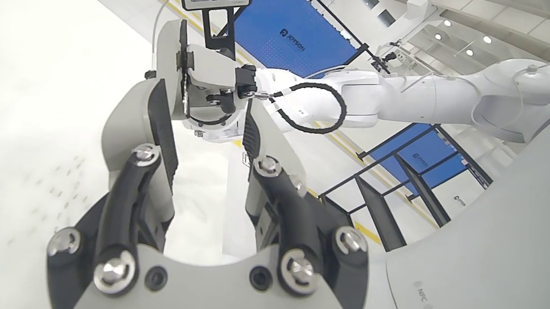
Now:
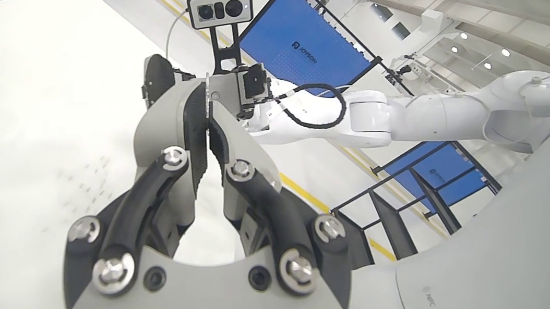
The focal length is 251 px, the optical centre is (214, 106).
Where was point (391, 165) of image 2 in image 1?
[376, 150]
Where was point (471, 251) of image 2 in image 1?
[464, 245]
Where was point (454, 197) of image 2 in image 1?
[436, 180]
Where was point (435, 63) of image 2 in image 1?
[419, 50]
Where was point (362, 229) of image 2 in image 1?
[349, 213]
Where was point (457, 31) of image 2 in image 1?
[441, 18]
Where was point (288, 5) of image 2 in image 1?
out of view
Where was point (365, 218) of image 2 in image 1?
[351, 202]
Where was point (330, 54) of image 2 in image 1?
[318, 42]
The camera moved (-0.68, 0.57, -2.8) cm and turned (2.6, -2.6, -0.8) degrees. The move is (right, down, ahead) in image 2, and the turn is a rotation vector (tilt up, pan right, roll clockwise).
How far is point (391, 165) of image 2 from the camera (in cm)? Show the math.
Match in image 1: (376, 150)
Lens distortion: small
Corrected for the turn = (376, 150) rotated by (-2.6, 2.6, 0.8) degrees = (394, 166)
Disparity in x = 394 − 391 = 3 px, too small to triangulate
Depth ≈ 381.9 cm
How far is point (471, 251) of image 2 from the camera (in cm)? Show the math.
Match in image 1: (464, 245)
Lens distortion: too large to triangulate
Depth ≈ 32.0 cm
